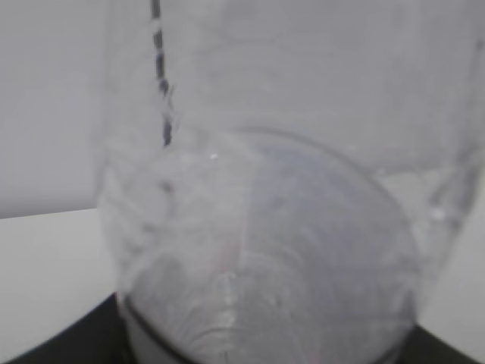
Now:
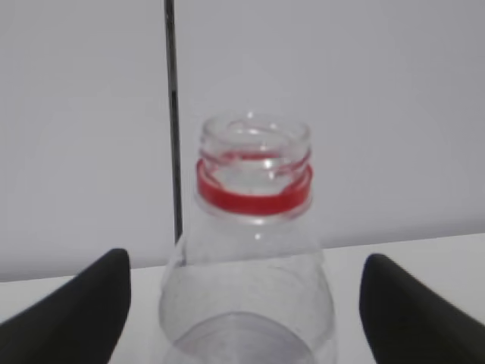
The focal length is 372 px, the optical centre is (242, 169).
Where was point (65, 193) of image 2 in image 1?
[51, 131]
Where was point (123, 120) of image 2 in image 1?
[106, 52]
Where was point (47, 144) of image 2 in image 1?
[28, 78]
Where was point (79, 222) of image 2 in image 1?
[68, 161]
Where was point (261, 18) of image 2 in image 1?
out of view
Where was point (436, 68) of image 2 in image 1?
out of view
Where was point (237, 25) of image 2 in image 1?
out of view
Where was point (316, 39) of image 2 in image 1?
out of view
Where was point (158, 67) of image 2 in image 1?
out of view
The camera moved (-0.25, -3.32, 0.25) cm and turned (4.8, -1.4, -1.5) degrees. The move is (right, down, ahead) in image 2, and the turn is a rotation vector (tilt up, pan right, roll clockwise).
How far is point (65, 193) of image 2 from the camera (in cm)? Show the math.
Same point in image 1: (51, 131)
Lens distortion: small
With the camera's turn undone = (51, 131) rotated by (-4.8, 1.4, 1.5) degrees = (64, 158)
Parallax in y = 158 - 193 = -35 px
Pixels from centre = 158 - 169 = -11 px
Depth = (focal length * move down - pixels from centre * move ahead) / parallax = (372 * (-3.32) - (-11) * 0.25) / (-35) = (-1235.04 - (-2.75)) / (-35) = -1232.29 / (-35) = 35.2 cm
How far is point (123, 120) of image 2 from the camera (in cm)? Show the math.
Same point in image 1: (106, 52)
Lens distortion: small
With the camera's turn undone = (106, 52) rotated by (-4.8, 1.4, 1.5) degrees = (122, 83)
Parallax in y = 83 - 120 = -37 px
Pixels from centre = 83 - 169 = -86 px
Depth = (focal length * move down - pixels from centre * move ahead) / parallax = (372 * (-3.32) - (-86) * 0.25) / (-37) = (-1235.04 - (-21.5)) / (-37) = -1213.54 / (-37) = 32.8 cm
